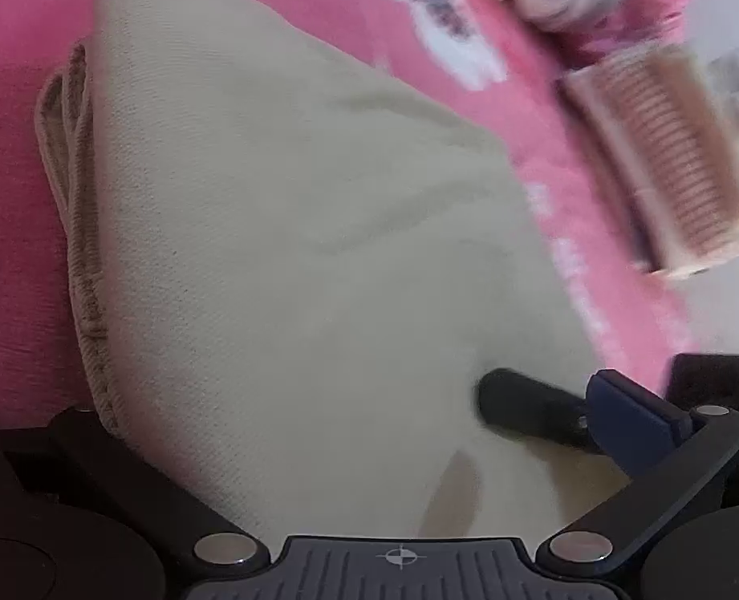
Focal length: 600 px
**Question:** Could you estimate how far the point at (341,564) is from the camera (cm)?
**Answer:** approximately 6.4 centimeters

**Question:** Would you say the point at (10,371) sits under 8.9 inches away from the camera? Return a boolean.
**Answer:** true

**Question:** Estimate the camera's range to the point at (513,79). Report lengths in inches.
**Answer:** approximately 22.9 inches

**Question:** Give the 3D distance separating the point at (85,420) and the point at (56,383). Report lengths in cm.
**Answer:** approximately 3.7 centimeters

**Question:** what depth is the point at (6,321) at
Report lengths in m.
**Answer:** approximately 0.118 meters

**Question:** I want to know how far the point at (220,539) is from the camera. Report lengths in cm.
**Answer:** approximately 6.9 centimeters

